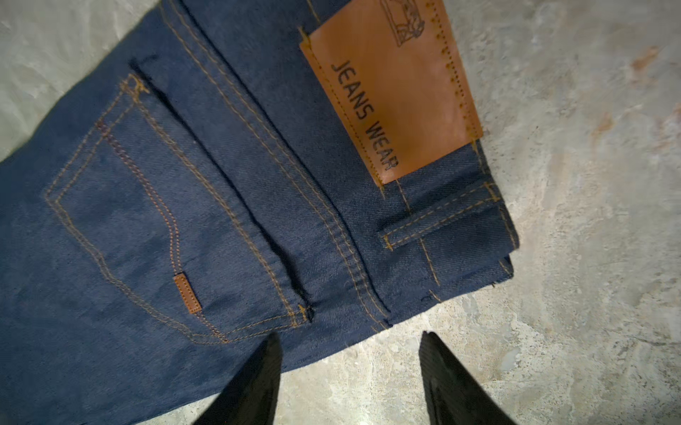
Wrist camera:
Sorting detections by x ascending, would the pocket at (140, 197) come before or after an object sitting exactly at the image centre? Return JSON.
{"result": "before"}
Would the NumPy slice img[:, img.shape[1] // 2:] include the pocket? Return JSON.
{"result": "no"}
